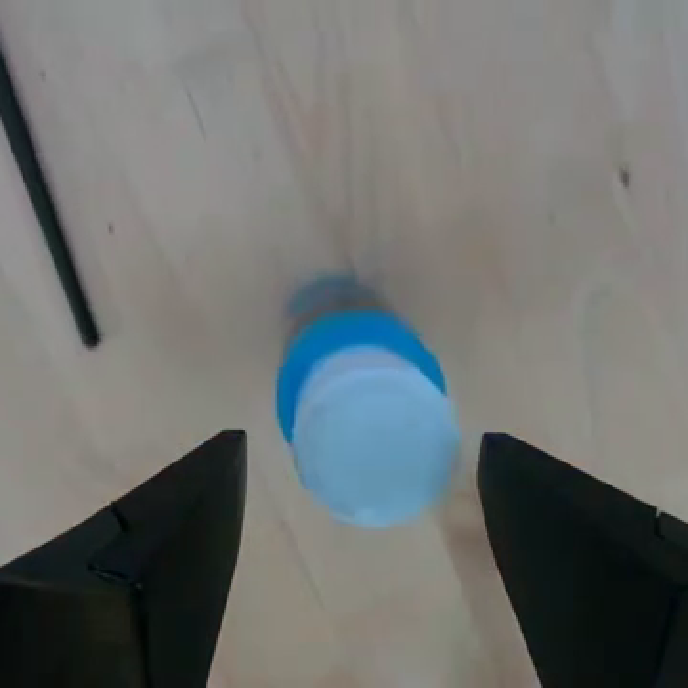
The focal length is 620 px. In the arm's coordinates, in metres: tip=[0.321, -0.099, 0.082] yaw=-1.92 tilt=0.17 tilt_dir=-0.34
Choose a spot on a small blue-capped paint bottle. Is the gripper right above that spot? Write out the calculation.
Small blue-capped paint bottle: at (364, 402)
Where the gripper would land: (361, 458)
Gap right in the image ≈ 0.000 m
Gap up in the image ≈ 0.013 m
Image right, in the arm's axes = (cos(yaw), sin(yaw)) = (cos(-1.92), sin(-1.92)) = (-0.342, -0.940)
Image up, in the arm's axes = (-sin(yaw), cos(yaw)) = (0.940, -0.342)
Move = gap right * image right + gap up * image up = 0.000 * (-0.342, -0.940) + 0.013 * (0.940, -0.342) = (0.012, -0.004) m
Goal = tip + move = (0.321, -0.099) + (0.012, -0.004) = (0.333, -0.103) m
Distance to move = sqrt(0.012^2 + (-0.004)^2) = 0.013 m
Lined up (within 0.02 m)? 0.013 < 0.02, so yes
